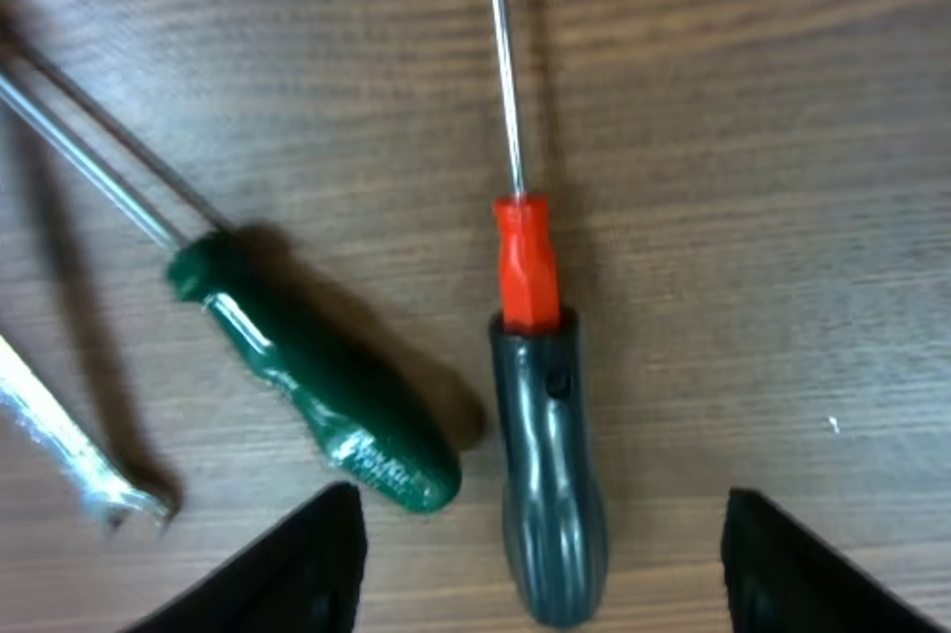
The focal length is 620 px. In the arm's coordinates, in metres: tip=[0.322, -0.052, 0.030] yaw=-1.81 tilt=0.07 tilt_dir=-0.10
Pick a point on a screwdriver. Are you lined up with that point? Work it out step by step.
Screwdriver: pixel (554, 517)
Where the gripper would land: (542, 433)
Error right in the picture ~ 0.003 m
Error up in the picture ~ -0.019 m
Picture right, in the arm's axes = (cos(yaw), sin(yaw)) = (cos(-1.81), sin(-1.81)) = (-0.237, -0.972)
Picture up, in the arm's axes = (-sin(yaw), cos(yaw)) = (0.972, -0.237)
Move = error right * picture right + error up * picture up = 0.003 * (-0.237, -0.972) + (-0.019) * (0.972, -0.237) = (-0.019, 0.002) m
New position = tip + move = (0.322, -0.052) + (-0.019, 0.002) = (0.303, -0.050) m
Distance to move = sqrt((-0.019)**2 + 0.002**2) = 0.019 m
Lined up (within 0.02 m)? 0.019 < 0.02, so yes
